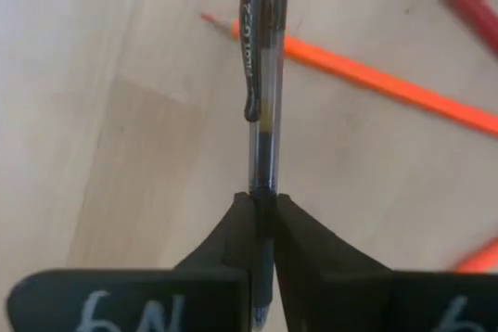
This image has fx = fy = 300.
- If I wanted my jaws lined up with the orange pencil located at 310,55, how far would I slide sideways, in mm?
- Right 22 millimeters
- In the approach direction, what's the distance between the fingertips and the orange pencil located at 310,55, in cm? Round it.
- 4 centimeters
